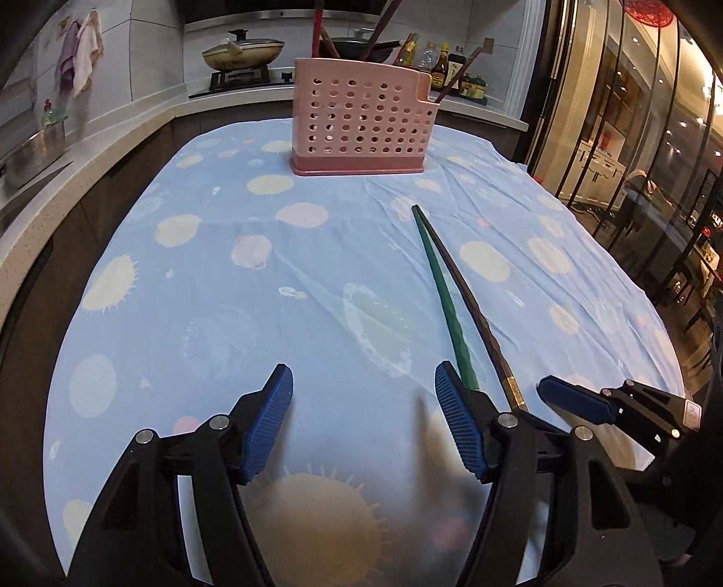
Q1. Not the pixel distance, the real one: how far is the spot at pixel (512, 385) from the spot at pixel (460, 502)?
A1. 7.9 centimetres

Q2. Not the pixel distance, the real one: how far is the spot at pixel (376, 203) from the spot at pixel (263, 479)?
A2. 25.5 centimetres

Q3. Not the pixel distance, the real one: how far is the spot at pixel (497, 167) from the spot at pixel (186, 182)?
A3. 52.4 centimetres

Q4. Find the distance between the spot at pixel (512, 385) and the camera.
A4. 14.9 centimetres

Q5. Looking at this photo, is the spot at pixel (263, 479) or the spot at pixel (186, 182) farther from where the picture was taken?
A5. the spot at pixel (186, 182)

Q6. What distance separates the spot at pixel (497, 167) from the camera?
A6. 45.5 centimetres

